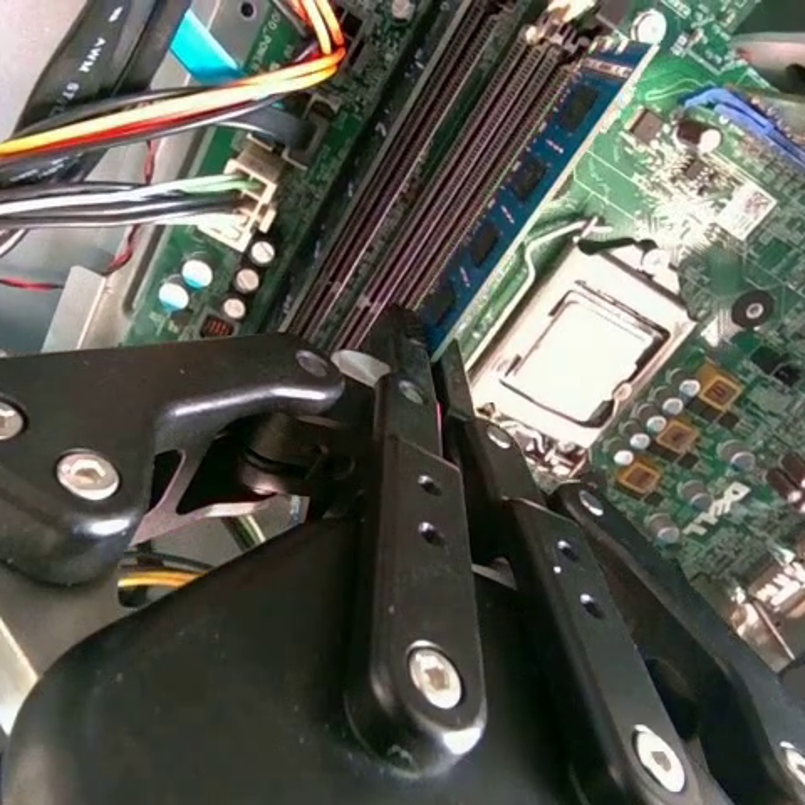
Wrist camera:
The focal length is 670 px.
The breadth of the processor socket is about 5.5cm.
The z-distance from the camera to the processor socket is 18.8cm.
